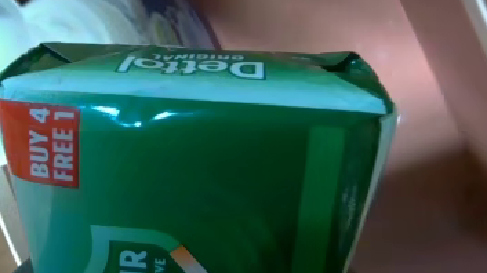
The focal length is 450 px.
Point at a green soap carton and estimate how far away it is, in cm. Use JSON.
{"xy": [197, 156], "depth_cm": 5.5}
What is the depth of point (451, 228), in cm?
21.8
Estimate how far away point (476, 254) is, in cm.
21.6
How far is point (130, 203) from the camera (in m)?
0.059
